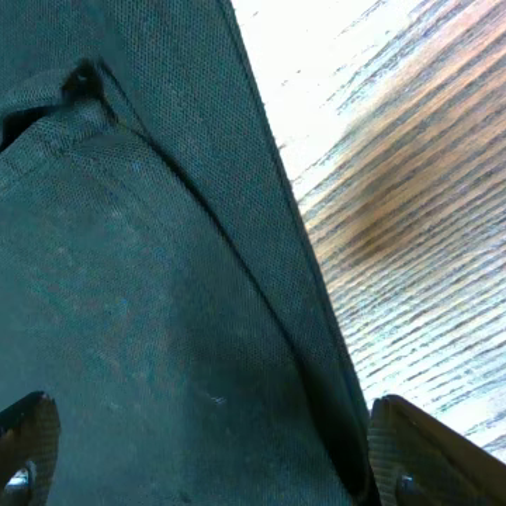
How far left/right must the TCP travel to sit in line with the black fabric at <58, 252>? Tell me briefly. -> 5.3 cm to the left, approximately.
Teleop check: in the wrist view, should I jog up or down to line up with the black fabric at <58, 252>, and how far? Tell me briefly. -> Approximately 0.6 cm up.
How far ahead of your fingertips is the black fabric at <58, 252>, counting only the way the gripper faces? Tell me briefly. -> 7.0 cm or so.
